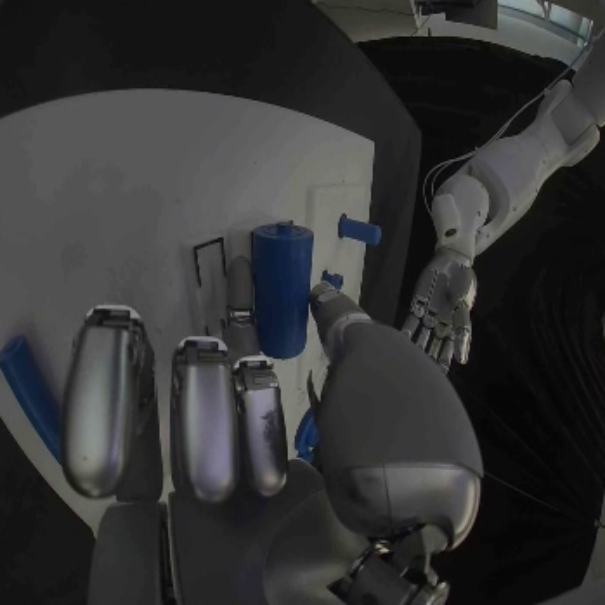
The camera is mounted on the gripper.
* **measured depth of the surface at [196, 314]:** 13 cm.
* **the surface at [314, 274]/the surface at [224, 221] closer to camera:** The surface at [224, 221].
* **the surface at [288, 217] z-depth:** 18 cm.
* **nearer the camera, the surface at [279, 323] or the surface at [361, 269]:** The surface at [279, 323].
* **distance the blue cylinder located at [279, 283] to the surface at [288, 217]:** 7 cm.
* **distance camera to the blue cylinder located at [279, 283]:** 13 cm.
